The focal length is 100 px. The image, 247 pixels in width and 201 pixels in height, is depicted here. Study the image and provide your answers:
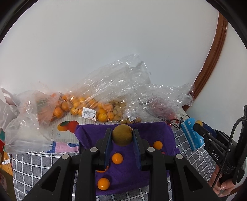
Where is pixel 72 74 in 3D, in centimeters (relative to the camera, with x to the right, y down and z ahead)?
(-18.3, -12.3, 30.2)

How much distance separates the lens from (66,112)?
1.064 ft

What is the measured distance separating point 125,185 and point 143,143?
217 mm

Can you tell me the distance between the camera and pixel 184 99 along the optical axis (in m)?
0.242

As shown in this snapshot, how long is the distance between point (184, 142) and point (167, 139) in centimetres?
11.3

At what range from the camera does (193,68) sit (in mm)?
406

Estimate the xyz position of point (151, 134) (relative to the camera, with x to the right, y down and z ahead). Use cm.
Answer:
(11.1, 10.1, 33.4)

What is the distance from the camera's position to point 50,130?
0.252 meters

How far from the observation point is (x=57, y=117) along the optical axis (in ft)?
0.946

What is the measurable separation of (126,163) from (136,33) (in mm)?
420

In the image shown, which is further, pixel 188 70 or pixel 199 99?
pixel 199 99

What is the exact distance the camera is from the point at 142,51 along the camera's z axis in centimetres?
30.4

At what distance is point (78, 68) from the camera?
0.294 meters

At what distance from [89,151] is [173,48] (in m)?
0.451

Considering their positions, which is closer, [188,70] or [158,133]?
[158,133]

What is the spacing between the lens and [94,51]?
267 millimetres

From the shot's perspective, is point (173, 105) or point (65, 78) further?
point (65, 78)
